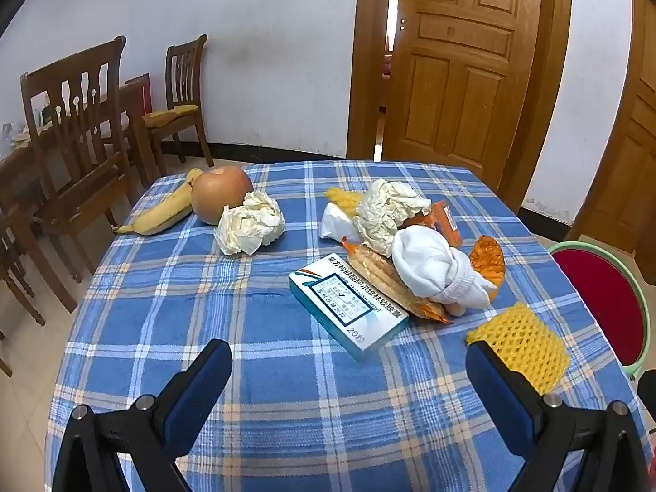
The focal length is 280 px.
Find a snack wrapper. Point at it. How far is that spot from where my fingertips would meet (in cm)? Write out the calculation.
Where the fingertips would meet: at (350, 334), depth ≈ 13.1 cm
Snack wrapper: at (391, 283), depth ≈ 20.8 cm
Ahead = object depth - fingertip depth = 20.8 - 13.1 = 7.7 cm
Right of the fingertips ≈ 3.0 cm
Down from the fingertips ≈ -1.8 cm
Total distance = √(ahead² + right² + down²) = √(7.7² + 3.0² + (-1.8)²) = 8.5 cm
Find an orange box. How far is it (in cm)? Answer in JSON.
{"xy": [445, 220], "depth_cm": 22.6}
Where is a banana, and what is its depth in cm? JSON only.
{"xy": [161, 214], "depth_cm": 26.7}
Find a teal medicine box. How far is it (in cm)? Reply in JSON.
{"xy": [348, 308], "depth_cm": 20.3}
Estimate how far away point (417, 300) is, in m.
0.20
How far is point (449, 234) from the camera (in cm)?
22.6
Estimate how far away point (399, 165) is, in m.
0.45
